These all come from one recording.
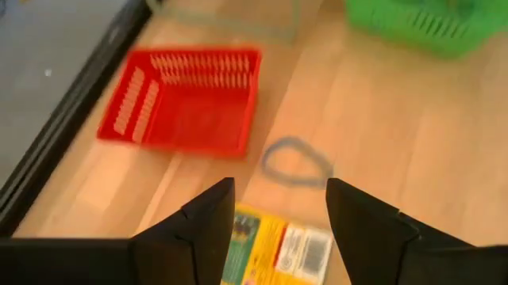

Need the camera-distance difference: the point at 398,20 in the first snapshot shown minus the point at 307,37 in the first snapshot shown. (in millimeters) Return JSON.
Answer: {"result_mm": -58}
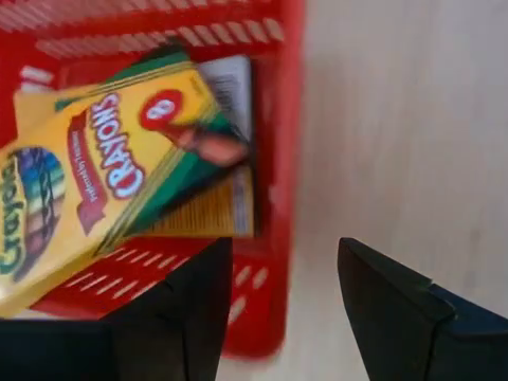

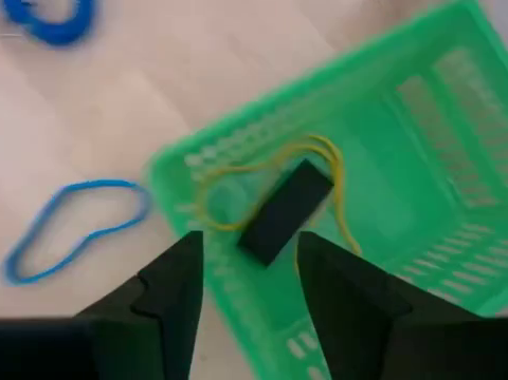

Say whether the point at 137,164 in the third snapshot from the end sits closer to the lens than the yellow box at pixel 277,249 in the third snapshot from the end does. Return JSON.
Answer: {"result": false}
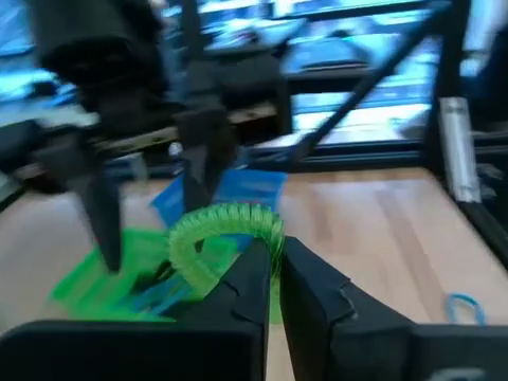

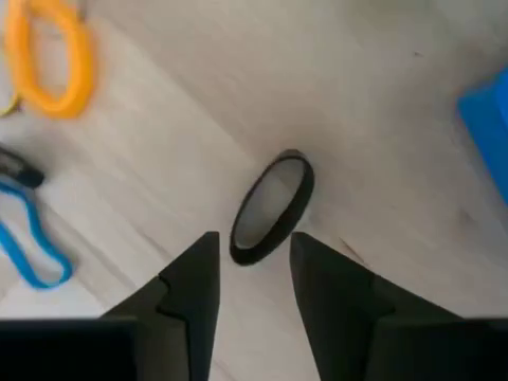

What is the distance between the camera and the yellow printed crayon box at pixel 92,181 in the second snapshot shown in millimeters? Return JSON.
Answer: {"result_mm": 122}
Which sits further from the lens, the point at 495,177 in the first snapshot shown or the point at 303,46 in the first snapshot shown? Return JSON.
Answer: {"result": "point at 303,46 in the first snapshot shown"}
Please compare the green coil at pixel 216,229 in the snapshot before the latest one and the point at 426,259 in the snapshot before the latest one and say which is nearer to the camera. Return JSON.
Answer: {"result": "green coil at pixel 216,229 in the snapshot before the latest one"}
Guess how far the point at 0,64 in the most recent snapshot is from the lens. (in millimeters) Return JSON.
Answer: {"result_mm": 160}
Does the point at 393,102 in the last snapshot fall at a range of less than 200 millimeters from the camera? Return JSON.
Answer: {"result": true}
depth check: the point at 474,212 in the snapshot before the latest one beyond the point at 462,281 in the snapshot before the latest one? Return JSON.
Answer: {"result": true}
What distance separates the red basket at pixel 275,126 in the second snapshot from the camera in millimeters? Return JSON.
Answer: {"result_mm": 143}
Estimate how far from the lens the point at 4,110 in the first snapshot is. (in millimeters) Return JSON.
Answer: {"result_mm": 1442}
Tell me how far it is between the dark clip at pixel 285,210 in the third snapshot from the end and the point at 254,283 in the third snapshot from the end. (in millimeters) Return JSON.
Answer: {"result_mm": 41}
